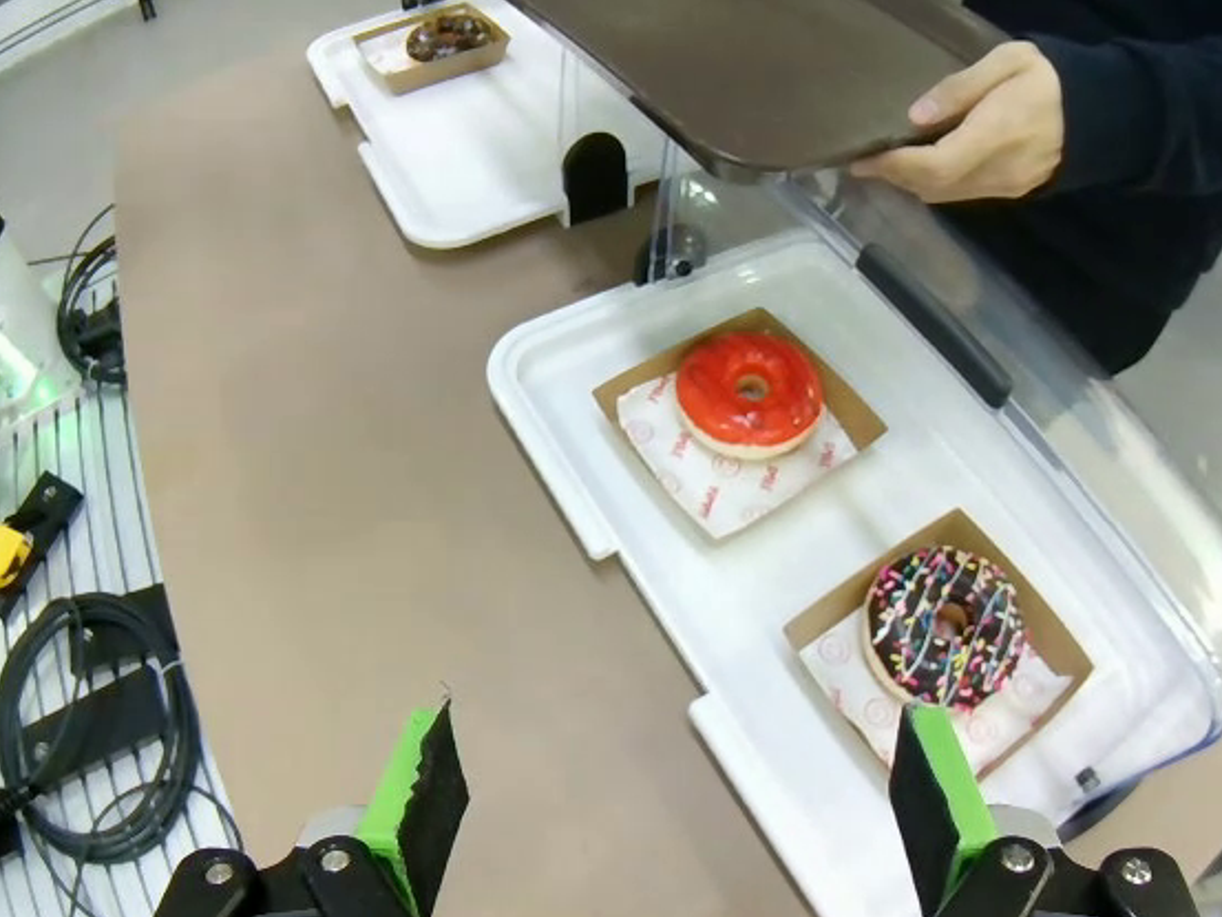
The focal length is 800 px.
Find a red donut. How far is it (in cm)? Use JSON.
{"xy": [750, 385], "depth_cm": 49.9}
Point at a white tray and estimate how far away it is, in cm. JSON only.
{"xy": [460, 153], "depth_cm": 66.3}
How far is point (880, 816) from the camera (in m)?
0.39
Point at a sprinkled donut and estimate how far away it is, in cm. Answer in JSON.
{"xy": [946, 630], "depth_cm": 41.5}
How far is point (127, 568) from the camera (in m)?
0.60
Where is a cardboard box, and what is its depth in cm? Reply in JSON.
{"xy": [381, 45], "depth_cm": 75.6}
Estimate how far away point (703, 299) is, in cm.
57.4
